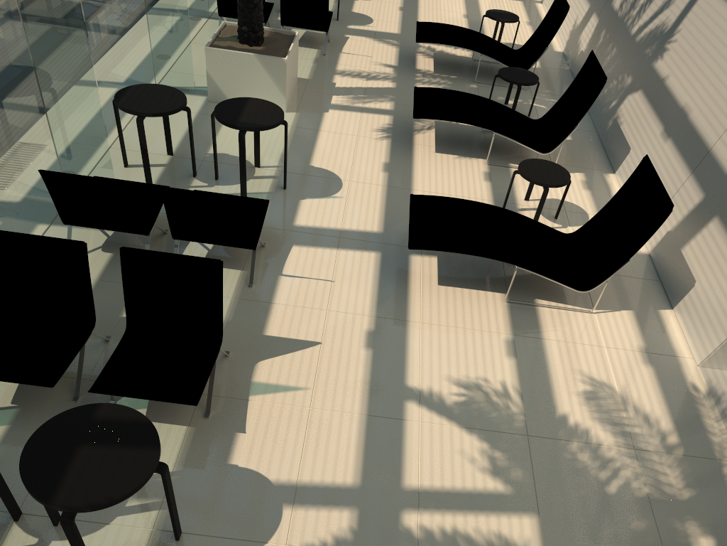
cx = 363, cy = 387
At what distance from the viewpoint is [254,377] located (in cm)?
474

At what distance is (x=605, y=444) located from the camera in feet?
15.3

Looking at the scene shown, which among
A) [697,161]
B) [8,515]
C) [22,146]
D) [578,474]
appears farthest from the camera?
[697,161]

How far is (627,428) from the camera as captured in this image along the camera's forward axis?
481cm

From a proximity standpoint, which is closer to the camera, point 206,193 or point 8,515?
point 8,515

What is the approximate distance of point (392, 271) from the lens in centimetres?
586

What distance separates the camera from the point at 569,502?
4270 mm

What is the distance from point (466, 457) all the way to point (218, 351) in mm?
1952

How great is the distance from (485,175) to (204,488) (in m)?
5.25

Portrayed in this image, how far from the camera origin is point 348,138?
25.0 ft

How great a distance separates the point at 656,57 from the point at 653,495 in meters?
5.96

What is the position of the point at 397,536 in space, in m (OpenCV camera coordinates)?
(0.22, 0.94, 3.95)

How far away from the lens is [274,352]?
495 centimetres

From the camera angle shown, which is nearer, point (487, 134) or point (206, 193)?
point (206, 193)

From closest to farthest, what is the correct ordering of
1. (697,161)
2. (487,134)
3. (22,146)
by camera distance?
1. (22,146)
2. (697,161)
3. (487,134)

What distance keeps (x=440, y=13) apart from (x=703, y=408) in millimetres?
9689

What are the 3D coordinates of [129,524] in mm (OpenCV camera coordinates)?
(-1435, 833, 3798)

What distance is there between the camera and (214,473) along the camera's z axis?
4.11 metres

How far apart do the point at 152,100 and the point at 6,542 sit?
4406 millimetres

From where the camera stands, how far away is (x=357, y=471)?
4.25m

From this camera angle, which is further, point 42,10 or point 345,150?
point 345,150

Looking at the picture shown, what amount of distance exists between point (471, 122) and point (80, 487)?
6.14m

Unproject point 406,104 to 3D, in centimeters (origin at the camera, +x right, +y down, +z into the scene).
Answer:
(59, -391, 852)
